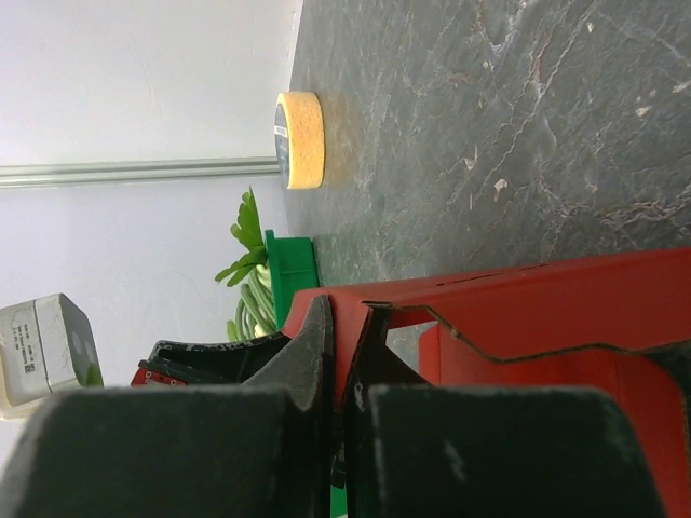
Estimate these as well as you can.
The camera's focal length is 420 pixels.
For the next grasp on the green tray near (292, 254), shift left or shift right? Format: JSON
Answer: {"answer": "left"}
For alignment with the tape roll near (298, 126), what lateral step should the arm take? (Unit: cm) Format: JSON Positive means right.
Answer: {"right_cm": -4.1}
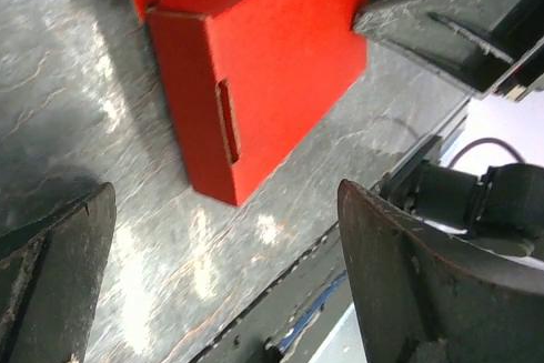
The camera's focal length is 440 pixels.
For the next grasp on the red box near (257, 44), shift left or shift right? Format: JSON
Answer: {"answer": "right"}
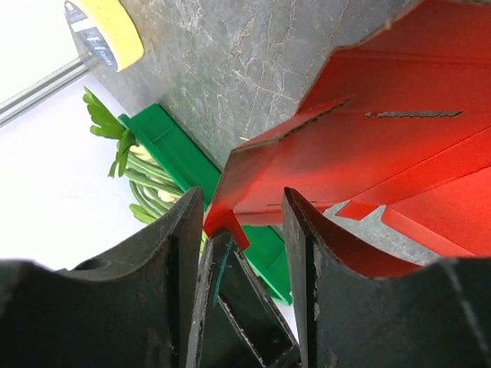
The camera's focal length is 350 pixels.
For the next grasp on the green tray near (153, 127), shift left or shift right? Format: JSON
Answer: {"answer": "left"}
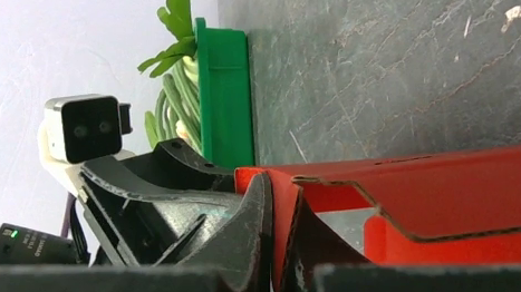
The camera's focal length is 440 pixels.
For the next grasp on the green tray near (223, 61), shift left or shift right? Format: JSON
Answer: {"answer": "left"}
